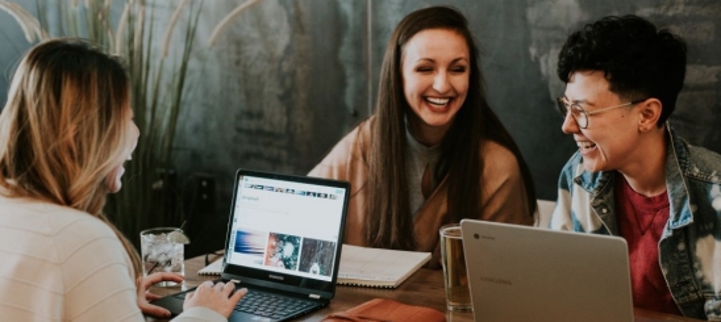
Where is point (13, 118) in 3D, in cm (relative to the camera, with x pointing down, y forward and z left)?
(-7, 158, 55)

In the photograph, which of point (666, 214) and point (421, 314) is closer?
point (421, 314)

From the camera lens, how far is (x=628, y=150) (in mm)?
2100

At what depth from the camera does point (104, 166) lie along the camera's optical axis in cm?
160

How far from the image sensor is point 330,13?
3.68 meters

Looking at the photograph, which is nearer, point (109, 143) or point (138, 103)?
point (109, 143)

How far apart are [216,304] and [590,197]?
35.8 inches

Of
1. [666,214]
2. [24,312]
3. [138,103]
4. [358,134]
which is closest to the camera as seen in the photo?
[24,312]

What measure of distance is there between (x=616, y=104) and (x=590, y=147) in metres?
0.11

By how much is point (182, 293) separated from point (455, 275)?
0.58 meters

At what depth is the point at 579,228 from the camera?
7.54 feet

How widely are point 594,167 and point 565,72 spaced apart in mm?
224

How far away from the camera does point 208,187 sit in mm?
4227

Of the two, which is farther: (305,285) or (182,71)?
(182,71)

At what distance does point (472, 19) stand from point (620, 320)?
1.81 meters

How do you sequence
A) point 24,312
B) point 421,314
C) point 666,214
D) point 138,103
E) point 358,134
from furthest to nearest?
point 138,103 → point 358,134 → point 666,214 → point 421,314 → point 24,312

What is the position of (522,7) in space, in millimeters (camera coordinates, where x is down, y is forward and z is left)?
(-488, 3127, -515)

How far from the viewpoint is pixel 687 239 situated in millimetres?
2024

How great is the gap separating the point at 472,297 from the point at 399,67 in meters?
1.09

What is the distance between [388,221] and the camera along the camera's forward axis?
2608 mm

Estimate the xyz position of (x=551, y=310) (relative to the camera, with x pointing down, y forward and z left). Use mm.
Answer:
(255, 1668, -325)

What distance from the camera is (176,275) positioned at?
213 centimetres

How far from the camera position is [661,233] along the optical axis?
2117 millimetres
